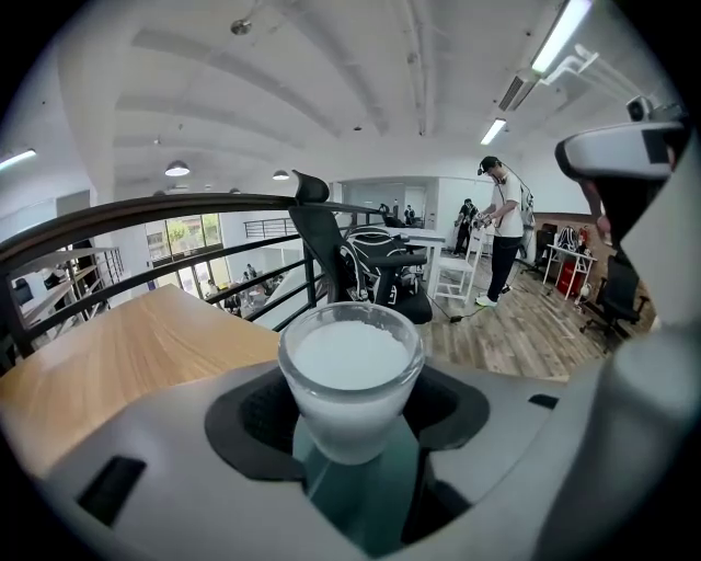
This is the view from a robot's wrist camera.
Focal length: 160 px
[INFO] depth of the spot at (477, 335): 1.257 m
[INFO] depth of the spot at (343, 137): 4.419 m
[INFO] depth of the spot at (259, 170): 5.843 m
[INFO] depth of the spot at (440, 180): 4.006 m
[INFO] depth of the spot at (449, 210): 4.255 m
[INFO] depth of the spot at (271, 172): 5.728 m
